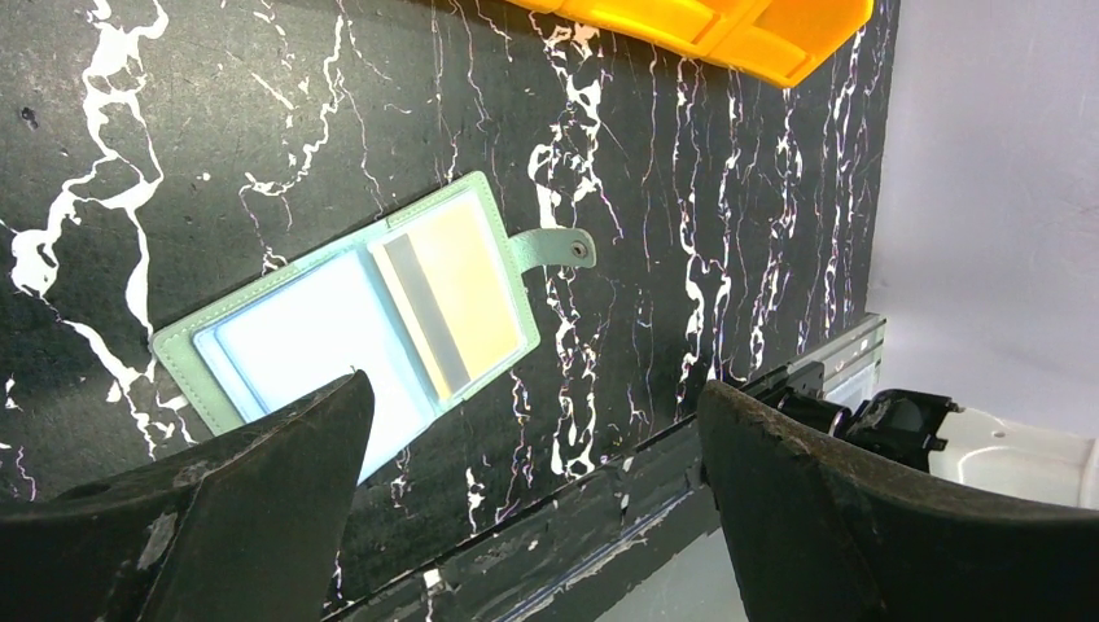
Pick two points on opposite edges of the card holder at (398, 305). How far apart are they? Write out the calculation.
Real span ≈ 18.4 cm
Edge pixels: (213, 429), (587, 236)
Span in the image = √((587 - 213)² + (429 - 236)²) = 421 px
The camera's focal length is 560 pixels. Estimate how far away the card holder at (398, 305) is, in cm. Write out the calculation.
Distance from the camera = focal length · real span / span in the image = 560 · 18.4 / 421 = 24.5 cm
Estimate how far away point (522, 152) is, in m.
0.295
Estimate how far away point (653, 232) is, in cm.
38.2
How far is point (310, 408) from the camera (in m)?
0.113
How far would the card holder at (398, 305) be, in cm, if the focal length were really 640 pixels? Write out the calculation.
Distance from the camera = focal length · real span / span in the image = 640 · 18.4 / 421 = 28.0 cm
